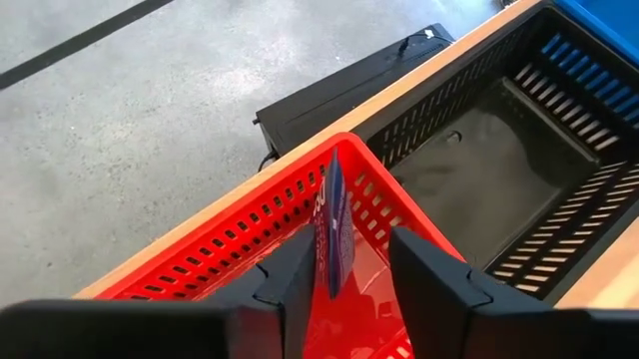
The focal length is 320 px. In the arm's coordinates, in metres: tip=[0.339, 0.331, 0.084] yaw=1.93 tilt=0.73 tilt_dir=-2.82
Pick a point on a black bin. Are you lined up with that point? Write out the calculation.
Black bin: pixel (504, 143)
Going straight down, the gripper lands at: (336, 269)
Gap right in the image ≈ 0.114 m
Gap up in the image ≈ 0.081 m
Image right, in the arm's axes = (cos(yaw), sin(yaw)) = (cos(1.93), sin(1.93)) = (-0.352, 0.936)
Image up, in the arm's axes = (-sin(yaw), cos(yaw)) = (-0.936, -0.352)
Move = gap right · image right + gap up · image up = 0.114 · (-0.352, 0.936) + 0.081 · (-0.936, -0.352) = (-0.116, 0.078) m
Goal = tip + move = (0.339, 0.331) + (-0.116, 0.078) = (0.223, 0.409) m
Length of the move = √((-0.116)² + 0.078²) = 0.140 m
Lined up (within 0.02 m)? 0.140 ≥ 0.02, so no
